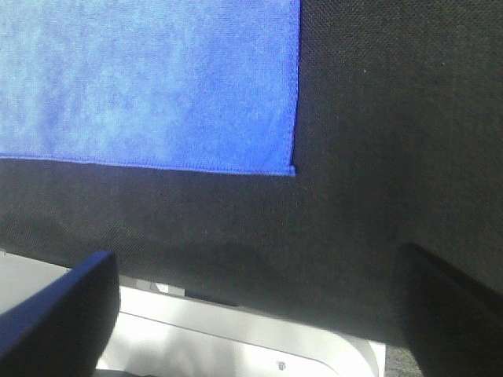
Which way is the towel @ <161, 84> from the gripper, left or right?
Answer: Left.
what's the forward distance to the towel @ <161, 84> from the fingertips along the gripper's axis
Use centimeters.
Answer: 17 cm.
